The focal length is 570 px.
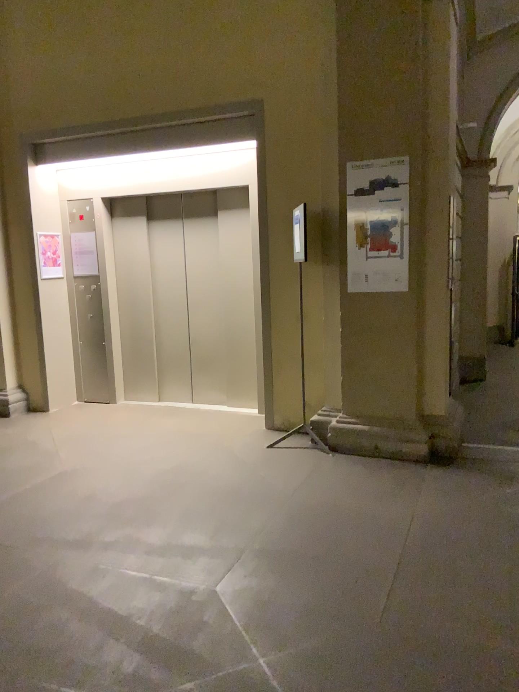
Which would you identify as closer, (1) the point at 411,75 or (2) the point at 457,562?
(2) the point at 457,562

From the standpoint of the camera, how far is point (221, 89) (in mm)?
4578

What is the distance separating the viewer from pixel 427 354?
4129 mm

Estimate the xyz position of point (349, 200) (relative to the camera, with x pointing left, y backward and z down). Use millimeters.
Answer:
(-636, -4039, -974)

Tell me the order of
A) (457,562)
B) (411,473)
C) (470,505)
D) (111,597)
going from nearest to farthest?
1. (111,597)
2. (457,562)
3. (470,505)
4. (411,473)

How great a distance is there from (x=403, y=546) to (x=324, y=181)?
2755 mm

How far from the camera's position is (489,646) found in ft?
6.87

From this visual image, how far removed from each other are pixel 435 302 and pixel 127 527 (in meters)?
2.54

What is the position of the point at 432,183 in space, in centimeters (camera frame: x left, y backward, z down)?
(-120, -394, -106)

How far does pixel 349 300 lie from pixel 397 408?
858mm

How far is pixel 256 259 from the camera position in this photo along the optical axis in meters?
4.74

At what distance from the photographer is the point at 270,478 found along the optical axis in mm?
3752

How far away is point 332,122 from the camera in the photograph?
4.32 m

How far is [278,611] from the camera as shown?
2336mm

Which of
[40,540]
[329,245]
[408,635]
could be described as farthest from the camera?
[329,245]

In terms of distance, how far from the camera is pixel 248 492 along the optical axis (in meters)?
3.55

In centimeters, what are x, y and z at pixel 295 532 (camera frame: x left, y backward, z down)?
(-19, -301, 102)

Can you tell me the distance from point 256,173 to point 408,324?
5.74 ft

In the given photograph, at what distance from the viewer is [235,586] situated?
252cm

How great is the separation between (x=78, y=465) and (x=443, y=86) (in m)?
3.64

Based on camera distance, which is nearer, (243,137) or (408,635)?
(408,635)

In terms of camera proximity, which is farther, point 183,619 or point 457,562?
point 457,562

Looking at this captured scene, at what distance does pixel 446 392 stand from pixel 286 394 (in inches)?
49.9
